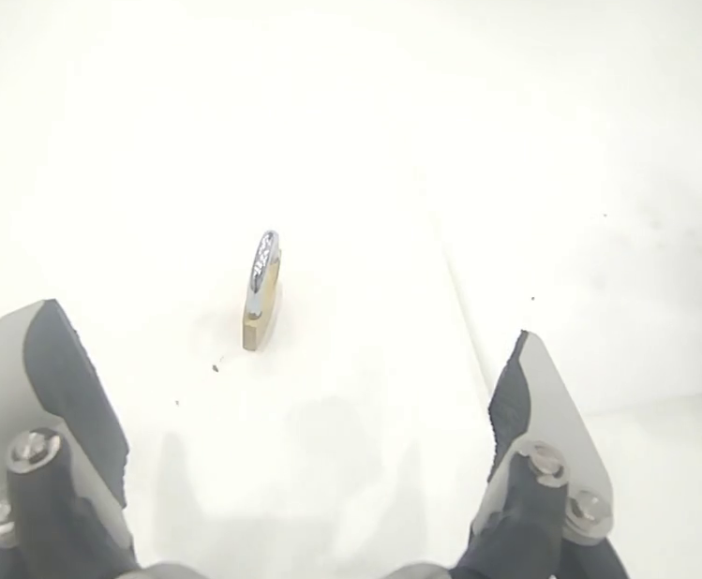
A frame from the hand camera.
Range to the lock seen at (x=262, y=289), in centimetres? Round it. about 20 centimetres
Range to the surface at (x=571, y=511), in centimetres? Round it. about 8 centimetres
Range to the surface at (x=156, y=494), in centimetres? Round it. about 20 centimetres
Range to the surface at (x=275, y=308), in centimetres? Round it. about 25 centimetres
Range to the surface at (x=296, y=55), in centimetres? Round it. about 35 centimetres
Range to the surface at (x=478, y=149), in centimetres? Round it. about 33 centimetres
